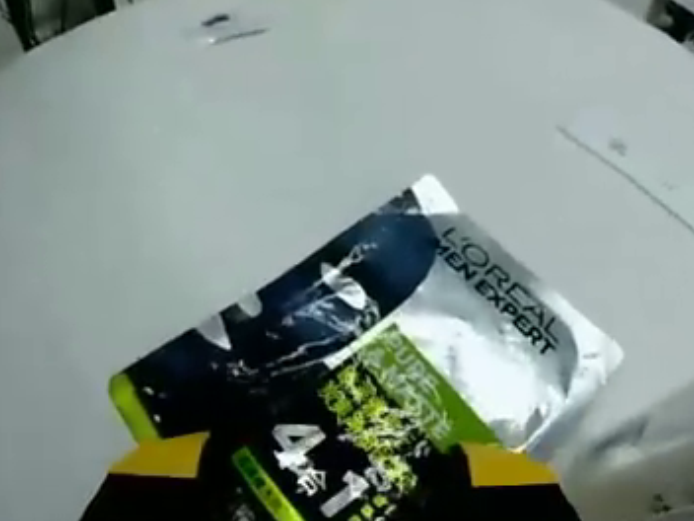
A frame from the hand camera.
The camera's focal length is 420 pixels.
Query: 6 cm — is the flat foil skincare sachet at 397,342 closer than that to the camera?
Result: no
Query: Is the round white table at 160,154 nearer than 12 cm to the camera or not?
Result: no
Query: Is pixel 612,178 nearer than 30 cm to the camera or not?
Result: yes
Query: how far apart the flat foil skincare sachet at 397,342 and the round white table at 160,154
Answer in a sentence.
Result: The direct distance between the flat foil skincare sachet at 397,342 and the round white table at 160,154 works out to 15.9 cm.
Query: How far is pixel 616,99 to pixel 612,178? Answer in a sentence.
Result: Measured in 3D, the distance from pixel 616,99 to pixel 612,178 is 13.3 cm.
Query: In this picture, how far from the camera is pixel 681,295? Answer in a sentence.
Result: The camera's distance to pixel 681,295 comes out to 16.9 cm.
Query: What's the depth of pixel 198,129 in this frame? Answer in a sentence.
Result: The camera is separated from pixel 198,129 by 21.7 cm.
